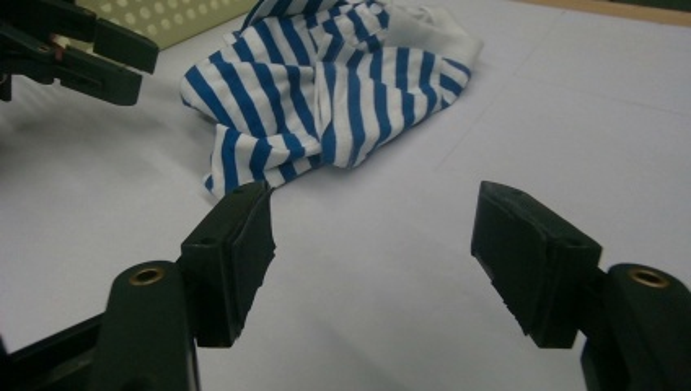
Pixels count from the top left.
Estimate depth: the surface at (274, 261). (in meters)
Looks like 0.176 meters.
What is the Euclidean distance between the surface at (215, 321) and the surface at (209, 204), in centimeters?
14.5 centimeters
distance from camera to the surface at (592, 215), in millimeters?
Its depth is about 181 millimeters.
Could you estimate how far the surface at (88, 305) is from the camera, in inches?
I'd say 6.6 inches.
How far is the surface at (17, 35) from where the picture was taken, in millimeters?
About 186 millimeters.
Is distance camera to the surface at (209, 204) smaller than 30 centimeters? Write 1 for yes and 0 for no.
1
